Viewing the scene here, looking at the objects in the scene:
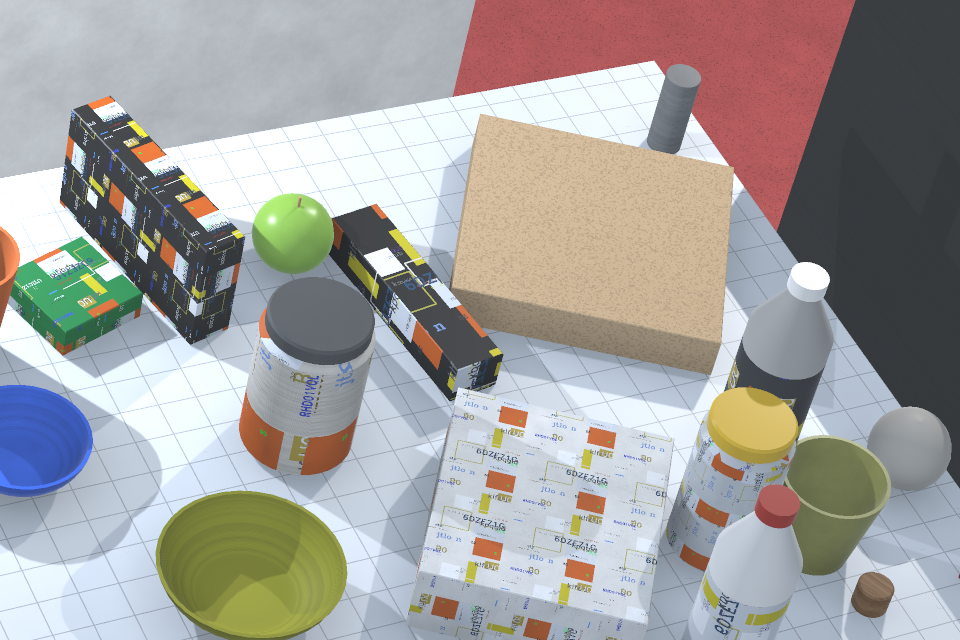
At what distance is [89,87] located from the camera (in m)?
3.160

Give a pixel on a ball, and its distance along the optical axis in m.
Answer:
[911,447], 2.621 m

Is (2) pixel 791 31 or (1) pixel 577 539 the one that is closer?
(1) pixel 577 539

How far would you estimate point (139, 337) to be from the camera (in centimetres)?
263.0

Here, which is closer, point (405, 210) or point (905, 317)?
point (405, 210)

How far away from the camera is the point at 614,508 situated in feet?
8.229

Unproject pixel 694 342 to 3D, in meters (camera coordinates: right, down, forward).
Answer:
(0.173, 0.018, 2.695)

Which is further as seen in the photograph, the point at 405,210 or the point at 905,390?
the point at 905,390

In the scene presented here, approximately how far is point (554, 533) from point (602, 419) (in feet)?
0.666

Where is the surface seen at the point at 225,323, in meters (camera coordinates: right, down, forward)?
(-0.201, 0.003, 2.646)

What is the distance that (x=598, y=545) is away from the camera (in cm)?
247.9

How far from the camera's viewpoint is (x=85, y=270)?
2.633 metres

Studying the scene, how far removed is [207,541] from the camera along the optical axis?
2478mm

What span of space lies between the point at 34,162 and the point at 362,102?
13.71 inches

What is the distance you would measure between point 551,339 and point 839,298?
1.872ft

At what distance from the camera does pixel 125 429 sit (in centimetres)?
255.8

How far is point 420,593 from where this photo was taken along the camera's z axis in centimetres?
244.4

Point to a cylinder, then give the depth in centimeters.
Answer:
(872, 594), 254.9 centimeters

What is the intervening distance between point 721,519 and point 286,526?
326 mm
